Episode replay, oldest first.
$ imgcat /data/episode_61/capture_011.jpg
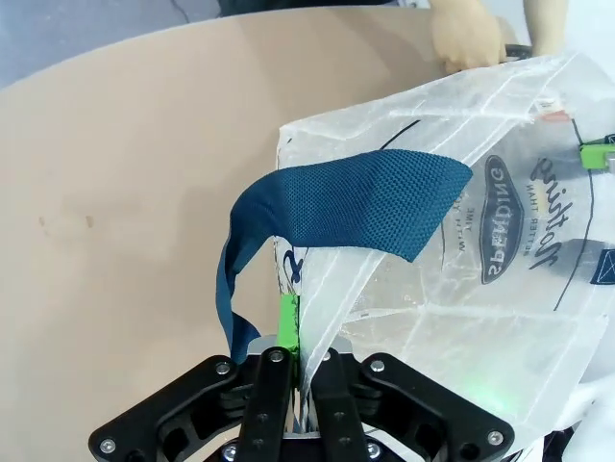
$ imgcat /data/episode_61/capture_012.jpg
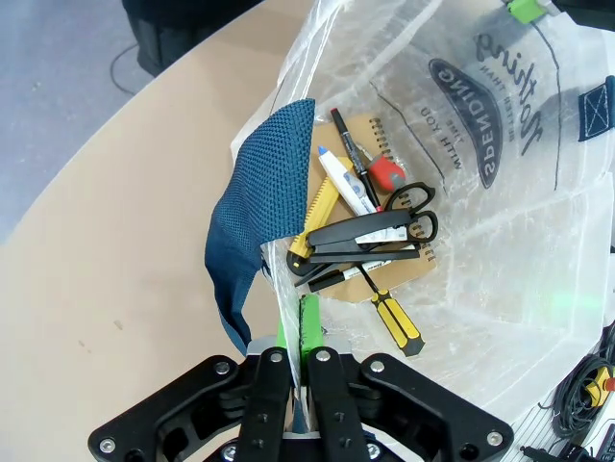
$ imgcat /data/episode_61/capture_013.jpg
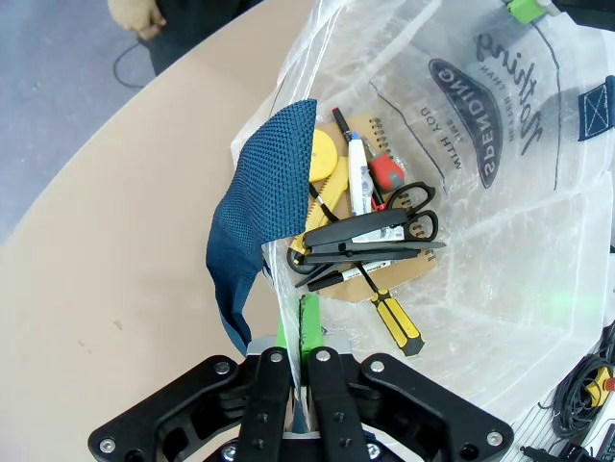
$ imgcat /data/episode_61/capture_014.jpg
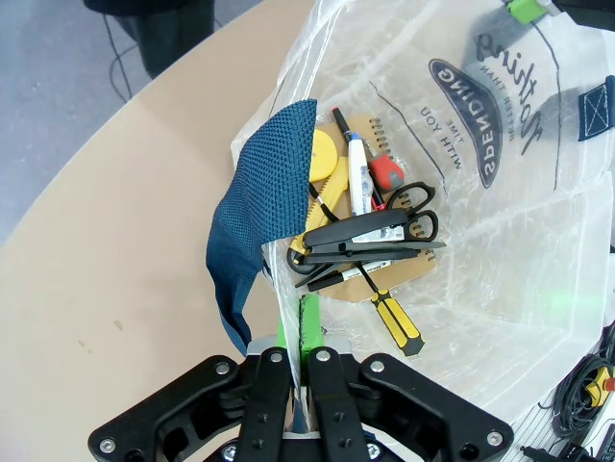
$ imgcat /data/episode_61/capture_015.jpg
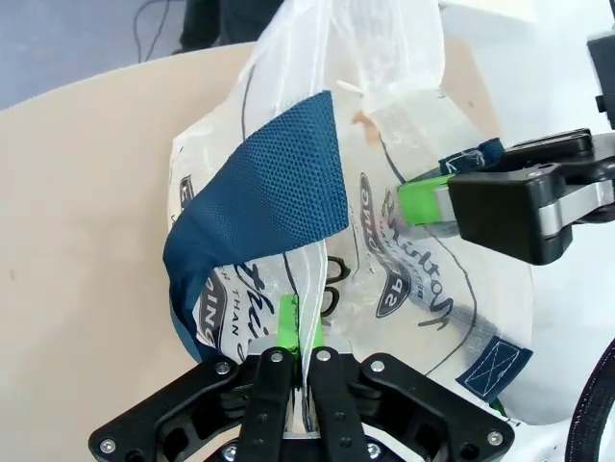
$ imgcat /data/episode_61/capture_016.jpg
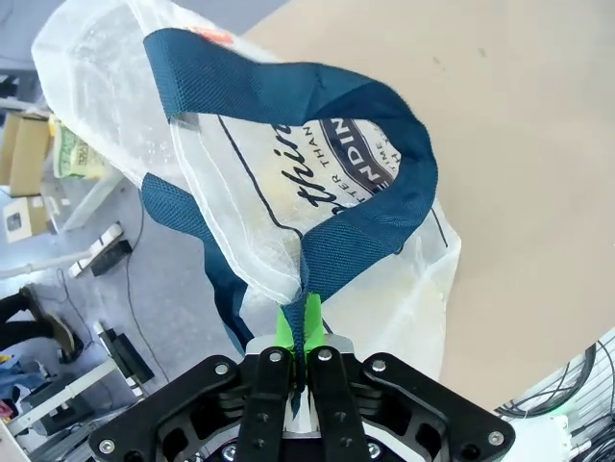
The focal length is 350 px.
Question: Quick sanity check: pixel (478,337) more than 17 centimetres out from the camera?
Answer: Yes

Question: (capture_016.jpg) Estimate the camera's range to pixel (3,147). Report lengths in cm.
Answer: About 123.8 centimetres

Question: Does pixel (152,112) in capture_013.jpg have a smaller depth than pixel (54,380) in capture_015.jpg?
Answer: No

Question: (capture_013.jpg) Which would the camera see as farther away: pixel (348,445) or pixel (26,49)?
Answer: Pixel (26,49)

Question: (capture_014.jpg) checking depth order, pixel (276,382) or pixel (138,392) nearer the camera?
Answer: Pixel (276,382)

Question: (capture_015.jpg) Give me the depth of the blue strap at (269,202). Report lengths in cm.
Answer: About 11.1 centimetres

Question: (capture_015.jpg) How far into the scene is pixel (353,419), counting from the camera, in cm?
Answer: About 7.9 centimetres

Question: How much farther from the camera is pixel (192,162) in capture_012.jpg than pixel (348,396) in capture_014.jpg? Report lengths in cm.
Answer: 30.2 centimetres

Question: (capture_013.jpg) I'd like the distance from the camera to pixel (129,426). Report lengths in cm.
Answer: About 7.4 centimetres

